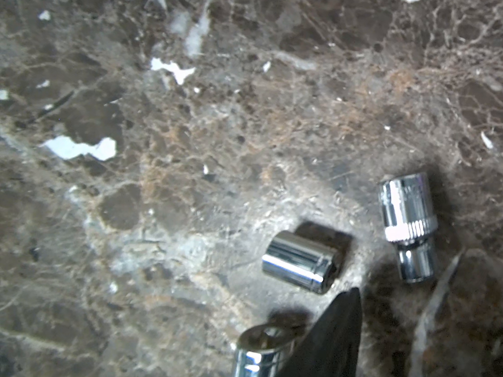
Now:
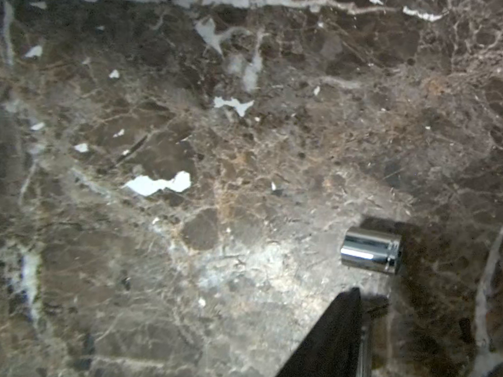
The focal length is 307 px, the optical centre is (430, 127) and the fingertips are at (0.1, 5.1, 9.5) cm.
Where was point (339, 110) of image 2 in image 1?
[288, 93]
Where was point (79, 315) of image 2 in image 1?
out of view
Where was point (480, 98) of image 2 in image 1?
[452, 102]
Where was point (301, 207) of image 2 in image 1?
[233, 198]
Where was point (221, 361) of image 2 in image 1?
[127, 355]
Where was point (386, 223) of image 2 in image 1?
[325, 230]
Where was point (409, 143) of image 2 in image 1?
[364, 142]
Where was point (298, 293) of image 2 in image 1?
[219, 294]
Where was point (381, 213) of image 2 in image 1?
[322, 219]
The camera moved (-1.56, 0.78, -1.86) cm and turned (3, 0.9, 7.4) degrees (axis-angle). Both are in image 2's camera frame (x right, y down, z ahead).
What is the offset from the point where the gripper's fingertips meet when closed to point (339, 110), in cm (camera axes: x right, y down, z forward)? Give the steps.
Match in image 1: (288, 93)
Lens distortion: small
With the camera's turn undone = (288, 93) rotated by (-3, -0.9, -7.4) degrees = (280, 128)
Shift in x = 280 − 339 = -59 px
Pixels from centre = 280 − 430 = -150 px
Depth = (focal length × move right − pixels from centre × move ahead) / shift = (307 × (-1.56) − (-150) × (-1.86)) / (-59) = (-478.92 − 279) / (-59) = -757.92 / (-59) = 12.8 cm
Right of the camera = (x − centre x) × depth / focal length = (339 − 430) × 12.8 / 307 = -3.8 cm
Down from the camera = (y − centre y) × depth / focal length = (110 − 127) × 12.8 / 307 = -0.7 cm
Offset = (right, down, depth) − fingertips = (-3.8, -0.7, 12.8) − (0.1, 5.1, 9.5) = (-3.9, -5.8, 3.3) cm
Between the fingers? no
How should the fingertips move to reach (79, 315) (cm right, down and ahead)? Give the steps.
Match in image 1: out of view, so can't triangulate
Depth by eye ≈ 12.6 cm
Right of the camera ≈ -14.5 cm
Down from the camera ≈ 7.2 cm
Offset = (right, down, depth) − fingertips = (-14.5, 7.2, 12.6) − (0.1, 5.1, 9.5) = (-14.6, 2.1, 3.1) cm
Between the fingers? no
